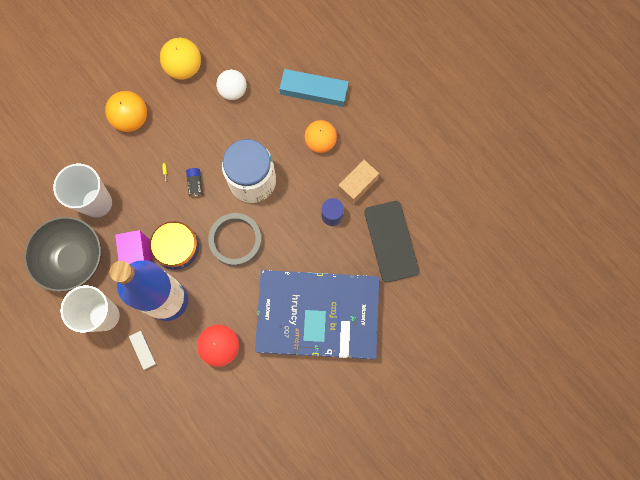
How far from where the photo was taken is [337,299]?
120.8 cm

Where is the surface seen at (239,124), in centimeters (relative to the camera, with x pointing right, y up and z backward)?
(-15.5, 22.3, -131.8)

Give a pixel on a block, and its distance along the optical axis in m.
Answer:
(314,87), 1.308 m

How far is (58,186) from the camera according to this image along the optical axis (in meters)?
1.187

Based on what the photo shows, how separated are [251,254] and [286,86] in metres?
0.333

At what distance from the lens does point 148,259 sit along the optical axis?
48.54 inches

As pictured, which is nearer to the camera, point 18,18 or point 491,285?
point 491,285

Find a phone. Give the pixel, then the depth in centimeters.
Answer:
[391, 241], 126.0 centimeters

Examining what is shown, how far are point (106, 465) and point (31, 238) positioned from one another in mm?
420

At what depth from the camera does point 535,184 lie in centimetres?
129.2

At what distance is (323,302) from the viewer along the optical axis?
3.961ft

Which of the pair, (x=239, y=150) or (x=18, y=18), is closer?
(x=239, y=150)

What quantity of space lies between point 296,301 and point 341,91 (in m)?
0.412

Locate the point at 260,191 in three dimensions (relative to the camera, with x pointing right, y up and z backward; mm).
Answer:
(-106, 87, -1224)

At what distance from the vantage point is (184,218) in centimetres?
127.8

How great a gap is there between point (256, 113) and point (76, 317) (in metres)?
0.502

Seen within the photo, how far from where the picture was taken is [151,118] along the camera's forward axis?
132.1 centimetres

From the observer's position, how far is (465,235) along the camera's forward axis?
1271 mm

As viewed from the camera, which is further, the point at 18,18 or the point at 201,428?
the point at 18,18
